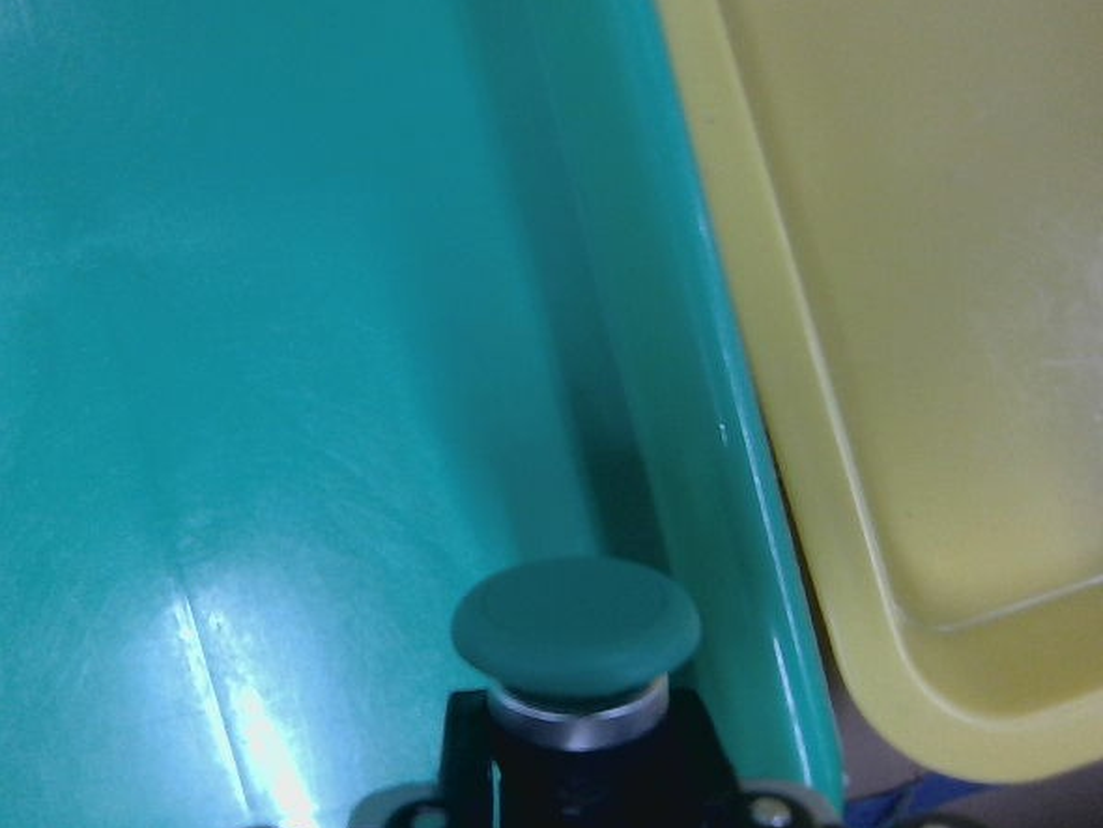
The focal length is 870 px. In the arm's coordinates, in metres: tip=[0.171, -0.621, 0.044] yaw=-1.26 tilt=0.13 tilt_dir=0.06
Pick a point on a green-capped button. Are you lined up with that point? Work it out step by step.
Green-capped button: at (576, 630)
Going straight down, the gripper lands at: (572, 744)
Gap right in the picture ≈ -0.001 m
Gap up in the picture ≈ 0.027 m
Picture right, in the arm's axes = (cos(yaw), sin(yaw)) = (cos(-1.26), sin(-1.26)) = (0.306, -0.952)
Picture up, in the arm's axes = (-sin(yaw), cos(yaw)) = (0.952, 0.306)
Move = gap right × picture right + gap up × picture up = -0.001 × (0.306, -0.952) + 0.027 × (0.952, 0.306) = (0.025, 0.009) m
Goal = tip + move = (0.171, -0.621) + (0.025, 0.009) = (0.196, -0.612) m
Distance to move = √(0.025² + 0.009²) = 0.027 m
Lined up (within 0.02 m)? 0.027 ≥ 0.02, so no
